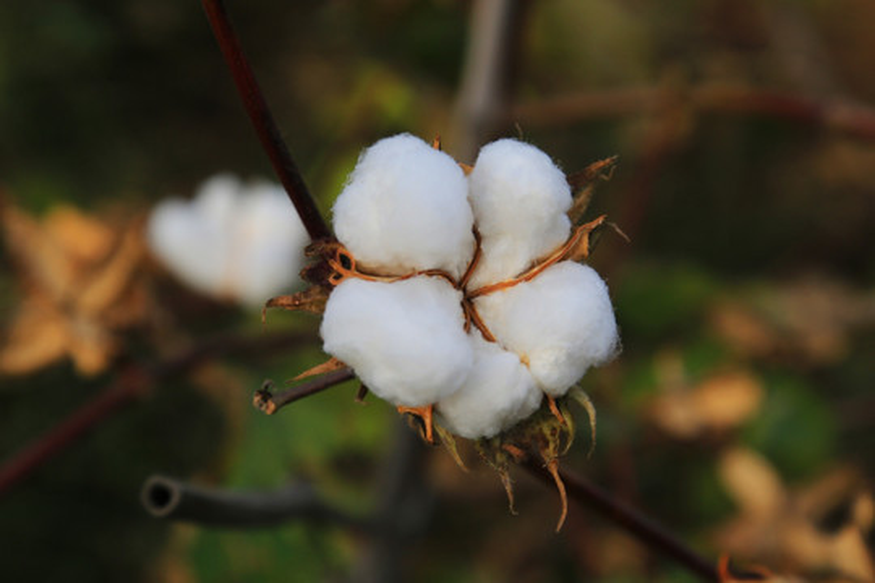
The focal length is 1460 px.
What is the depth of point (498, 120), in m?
0.712
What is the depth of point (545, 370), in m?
0.380
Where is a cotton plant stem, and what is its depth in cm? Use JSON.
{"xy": [242, 506], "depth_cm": 47.7}
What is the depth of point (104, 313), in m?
0.665
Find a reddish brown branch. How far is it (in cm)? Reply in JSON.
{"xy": [298, 391], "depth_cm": 37.7}
